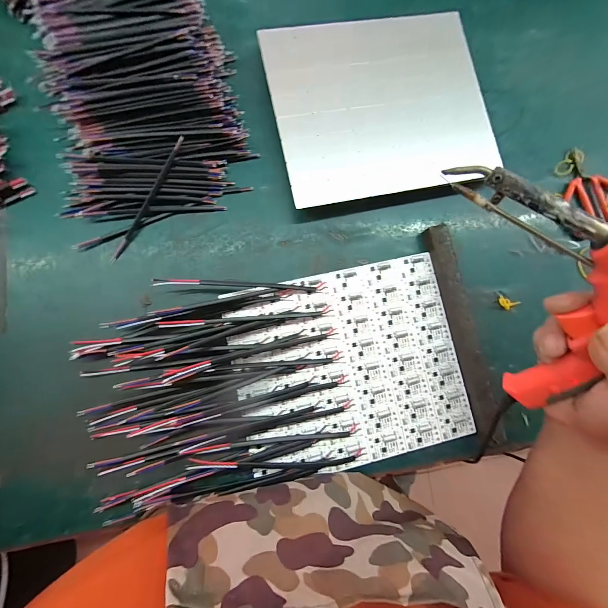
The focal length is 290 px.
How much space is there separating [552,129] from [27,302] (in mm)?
640

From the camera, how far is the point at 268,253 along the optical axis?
12.56 inches

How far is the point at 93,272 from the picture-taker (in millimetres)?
303

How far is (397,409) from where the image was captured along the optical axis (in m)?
0.316

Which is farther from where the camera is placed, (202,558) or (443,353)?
(443,353)

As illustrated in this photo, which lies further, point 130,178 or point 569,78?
point 569,78

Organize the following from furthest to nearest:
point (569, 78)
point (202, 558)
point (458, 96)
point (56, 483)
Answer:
point (569, 78)
point (458, 96)
point (56, 483)
point (202, 558)

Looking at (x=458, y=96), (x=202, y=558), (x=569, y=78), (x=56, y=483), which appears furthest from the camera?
(x=569, y=78)

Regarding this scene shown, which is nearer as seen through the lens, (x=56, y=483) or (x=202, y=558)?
(x=202, y=558)

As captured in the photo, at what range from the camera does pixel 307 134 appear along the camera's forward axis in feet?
1.037

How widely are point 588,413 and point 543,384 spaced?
0.102ft

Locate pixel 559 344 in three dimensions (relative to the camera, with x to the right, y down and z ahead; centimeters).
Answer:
(19.6, 3.1, 22.6)

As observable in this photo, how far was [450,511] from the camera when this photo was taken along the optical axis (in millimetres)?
485

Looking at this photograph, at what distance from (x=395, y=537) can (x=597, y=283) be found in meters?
0.230

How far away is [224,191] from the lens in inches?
12.64

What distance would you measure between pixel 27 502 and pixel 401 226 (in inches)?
18.44

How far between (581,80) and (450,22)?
0.218 m

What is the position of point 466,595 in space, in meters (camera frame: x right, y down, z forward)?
(0.108, 0.194, 0.198)

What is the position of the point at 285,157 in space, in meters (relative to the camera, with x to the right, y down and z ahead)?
(-0.020, -0.155, 0.309)

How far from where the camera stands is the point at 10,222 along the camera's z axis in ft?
0.982

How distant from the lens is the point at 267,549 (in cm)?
18.7

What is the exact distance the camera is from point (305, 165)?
31.0 cm

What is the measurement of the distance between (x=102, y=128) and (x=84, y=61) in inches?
2.61
